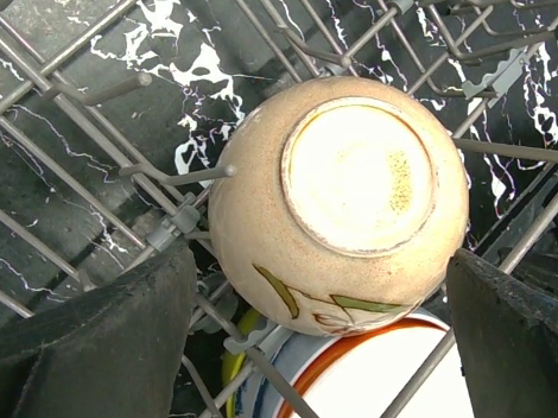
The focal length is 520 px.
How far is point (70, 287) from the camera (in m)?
0.264
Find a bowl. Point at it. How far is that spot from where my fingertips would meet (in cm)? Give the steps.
Where the fingertips would meet: at (318, 255), depth ~ 14.9 cm
Bowl: at (337, 213), depth ~ 17.9 cm
Forward = object depth - fingertip depth = 17.9 - 14.9 = 3.0 cm
Right of the fingertips ~ 0.6 cm
Down from the fingertips ~ -1.1 cm
Straight-line distance = sqrt(forward**2 + right**2 + down**2) = sqrt(3.0**2 + 0.6**2 + (-1.1)**2) = 3.3 cm
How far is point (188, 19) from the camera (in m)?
0.272
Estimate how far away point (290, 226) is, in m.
0.179
